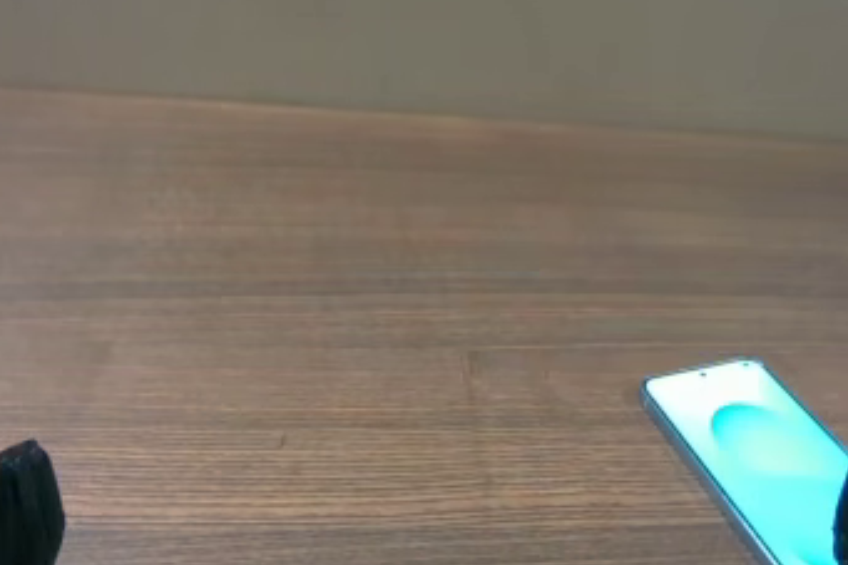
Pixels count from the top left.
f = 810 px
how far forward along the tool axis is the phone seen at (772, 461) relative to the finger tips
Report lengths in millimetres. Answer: Approximately 187 mm.
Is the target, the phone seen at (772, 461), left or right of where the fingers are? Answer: My answer: right.
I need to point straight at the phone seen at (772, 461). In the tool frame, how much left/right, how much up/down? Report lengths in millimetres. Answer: You'd move 132 mm right and 175 mm down.
